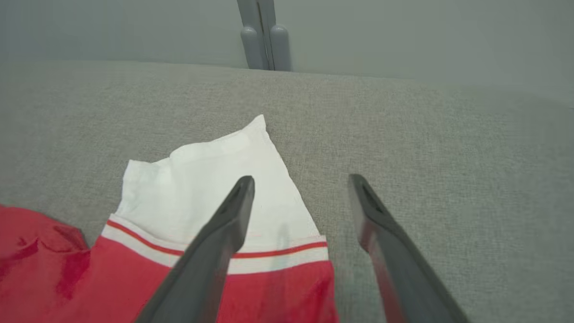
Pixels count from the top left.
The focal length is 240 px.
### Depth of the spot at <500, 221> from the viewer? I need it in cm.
Close to 18.1 centimetres.

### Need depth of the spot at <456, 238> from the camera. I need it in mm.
Looks like 174 millimetres.

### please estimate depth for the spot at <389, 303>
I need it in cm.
Somewhere near 6.5 centimetres.

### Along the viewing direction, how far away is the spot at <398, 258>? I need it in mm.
Maybe 69 millimetres.

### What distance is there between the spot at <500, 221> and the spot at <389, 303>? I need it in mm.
Around 182 millimetres, point to point.

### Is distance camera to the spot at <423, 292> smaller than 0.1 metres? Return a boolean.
true

